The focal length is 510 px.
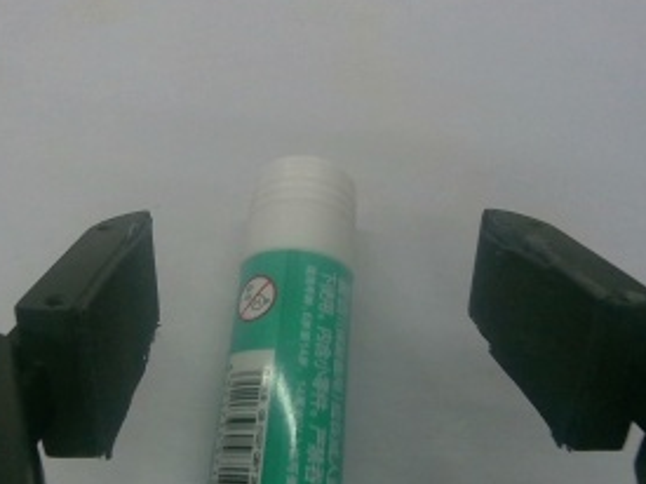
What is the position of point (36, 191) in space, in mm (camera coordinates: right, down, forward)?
(-84, -15, 142)

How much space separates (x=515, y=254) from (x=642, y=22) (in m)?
0.155

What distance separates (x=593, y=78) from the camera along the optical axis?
0.176 meters

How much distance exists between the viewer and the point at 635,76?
0.178 m

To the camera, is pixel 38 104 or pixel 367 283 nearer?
pixel 367 283

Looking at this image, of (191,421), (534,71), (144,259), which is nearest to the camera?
(144,259)

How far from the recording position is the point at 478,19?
19.1cm

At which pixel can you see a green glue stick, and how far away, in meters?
[287,355], 0.096 meters

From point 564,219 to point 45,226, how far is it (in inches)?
5.67

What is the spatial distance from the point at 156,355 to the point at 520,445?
8.5 cm

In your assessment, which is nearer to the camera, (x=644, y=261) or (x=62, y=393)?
(x=62, y=393)

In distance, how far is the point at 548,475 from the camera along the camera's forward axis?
4.42 inches

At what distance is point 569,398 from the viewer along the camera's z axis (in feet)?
0.259

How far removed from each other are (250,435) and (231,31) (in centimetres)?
14.5

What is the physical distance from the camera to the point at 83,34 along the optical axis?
178 millimetres

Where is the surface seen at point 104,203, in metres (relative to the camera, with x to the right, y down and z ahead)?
(-0.063, -0.011, 0.141)

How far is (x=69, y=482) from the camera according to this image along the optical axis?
0.104m

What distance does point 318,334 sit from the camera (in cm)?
10.0
